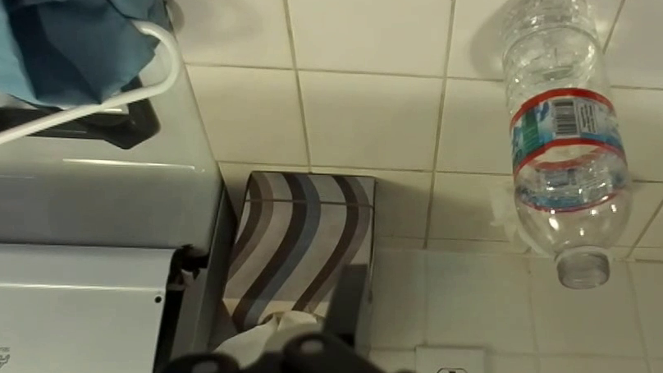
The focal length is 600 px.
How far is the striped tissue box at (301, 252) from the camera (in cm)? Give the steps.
Physical size ≈ 11.5 cm
Edges: (233, 250), (371, 256)
Apparent size = sqrt((371 - 233)^2 + (256 - 250)^2) = 138 px
Depth = focal length * physical size / apparent size = 600 * 11.5 / 138 = 50.0 cm
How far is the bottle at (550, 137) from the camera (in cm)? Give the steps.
Physical size ≈ 5.8 cm
Edges: (511, 141), (618, 132)
Apparent size = sqrt((618 - 511)^2 + (141 - 132)^2) = 107 px
Depth = focal length * physical size / apparent size = 600 * 5.8 / 107 = 32.5 cm
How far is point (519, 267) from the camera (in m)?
0.64
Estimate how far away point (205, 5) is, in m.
0.40
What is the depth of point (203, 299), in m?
0.52
